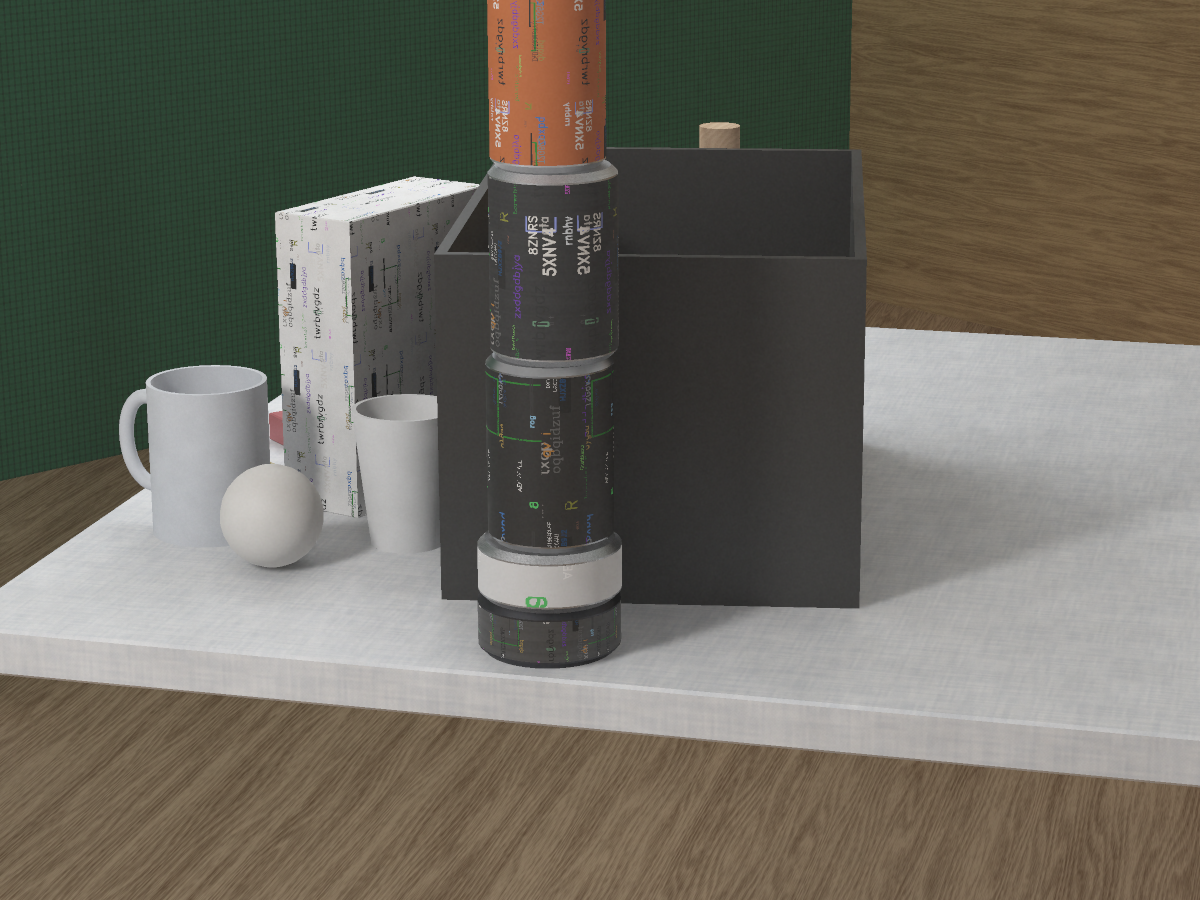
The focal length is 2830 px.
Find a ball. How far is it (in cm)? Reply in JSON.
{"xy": [271, 515], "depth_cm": 179.2}
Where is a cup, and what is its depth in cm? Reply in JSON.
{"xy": [400, 470], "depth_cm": 183.3}
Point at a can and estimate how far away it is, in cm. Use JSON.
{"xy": [549, 577], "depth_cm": 162.3}
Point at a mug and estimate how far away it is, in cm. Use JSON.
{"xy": [196, 445], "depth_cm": 185.1}
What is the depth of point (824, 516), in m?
1.731
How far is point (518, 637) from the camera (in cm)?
164.0
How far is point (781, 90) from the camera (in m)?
5.885
